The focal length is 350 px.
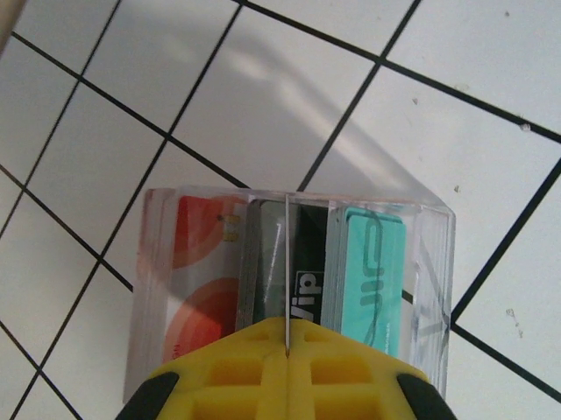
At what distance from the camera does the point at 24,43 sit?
290 mm

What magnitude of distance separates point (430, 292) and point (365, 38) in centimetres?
14.1

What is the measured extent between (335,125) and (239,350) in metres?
0.15

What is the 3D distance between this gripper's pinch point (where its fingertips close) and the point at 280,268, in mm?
42

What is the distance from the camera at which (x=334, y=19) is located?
7.83 inches

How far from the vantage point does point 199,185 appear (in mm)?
221

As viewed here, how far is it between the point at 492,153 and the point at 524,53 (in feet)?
0.17

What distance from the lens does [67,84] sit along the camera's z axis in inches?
10.58

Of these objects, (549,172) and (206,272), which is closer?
(206,272)

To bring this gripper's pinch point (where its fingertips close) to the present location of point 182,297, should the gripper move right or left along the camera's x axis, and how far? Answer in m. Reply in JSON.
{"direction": "left", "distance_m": 0.038}

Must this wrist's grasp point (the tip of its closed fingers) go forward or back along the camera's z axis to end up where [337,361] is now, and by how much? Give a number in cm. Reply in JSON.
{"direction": "back", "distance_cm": 2.2}

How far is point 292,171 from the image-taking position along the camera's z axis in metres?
0.20

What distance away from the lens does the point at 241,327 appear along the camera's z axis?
0.447 feet

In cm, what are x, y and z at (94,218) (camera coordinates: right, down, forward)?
(-13.3, 0.5, 24.8)

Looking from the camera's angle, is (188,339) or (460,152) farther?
(460,152)

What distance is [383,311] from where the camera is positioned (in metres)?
0.15

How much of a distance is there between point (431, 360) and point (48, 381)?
0.26 metres

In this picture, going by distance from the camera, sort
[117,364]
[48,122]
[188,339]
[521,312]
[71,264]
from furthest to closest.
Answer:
1. [48,122]
2. [71,264]
3. [117,364]
4. [521,312]
5. [188,339]

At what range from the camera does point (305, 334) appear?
0.08 m

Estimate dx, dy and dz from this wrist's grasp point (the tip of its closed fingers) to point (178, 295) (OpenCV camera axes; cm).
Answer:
(-3.9, -0.3, 3.5)

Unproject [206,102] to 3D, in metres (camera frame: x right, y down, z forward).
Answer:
(-0.047, -0.071, 0.224)

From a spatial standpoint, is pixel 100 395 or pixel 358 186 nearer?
pixel 358 186

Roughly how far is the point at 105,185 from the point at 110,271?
6.1 centimetres

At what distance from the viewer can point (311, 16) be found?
204 millimetres

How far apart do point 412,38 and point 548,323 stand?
154mm

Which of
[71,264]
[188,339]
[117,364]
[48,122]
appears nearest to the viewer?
[188,339]

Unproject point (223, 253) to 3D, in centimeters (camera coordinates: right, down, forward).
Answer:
(-2.3, 1.7, 14.4)
